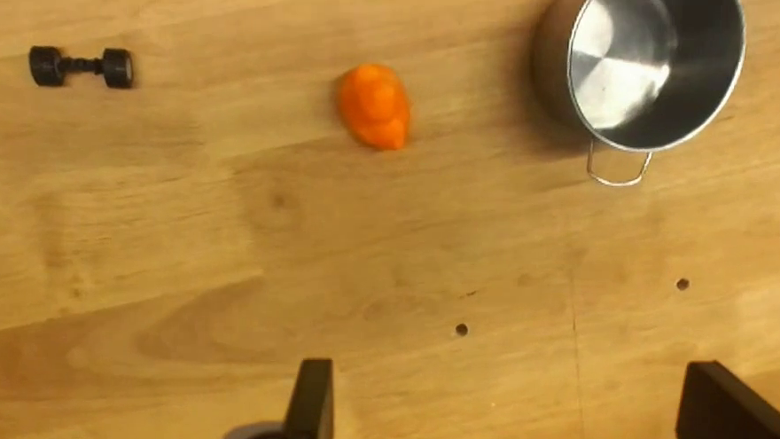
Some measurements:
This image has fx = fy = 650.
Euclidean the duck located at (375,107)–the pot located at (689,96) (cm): 18
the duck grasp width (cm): 4
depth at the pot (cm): 37
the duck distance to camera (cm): 35
